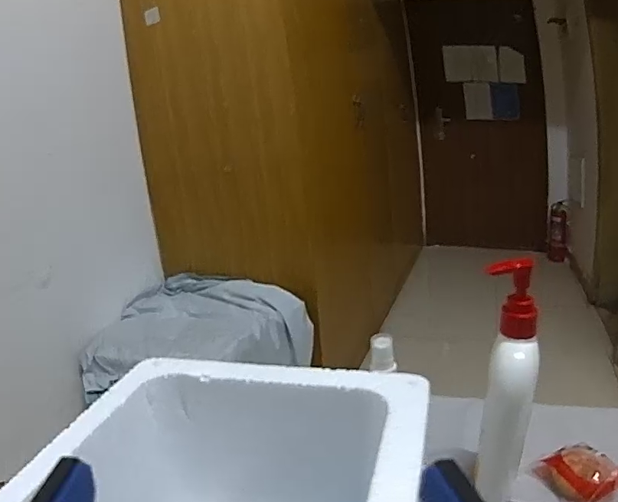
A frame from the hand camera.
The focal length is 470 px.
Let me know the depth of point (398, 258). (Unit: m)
2.80
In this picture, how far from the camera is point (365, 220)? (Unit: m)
2.08
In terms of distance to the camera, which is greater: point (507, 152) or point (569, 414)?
point (507, 152)
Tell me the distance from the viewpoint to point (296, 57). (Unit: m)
1.37
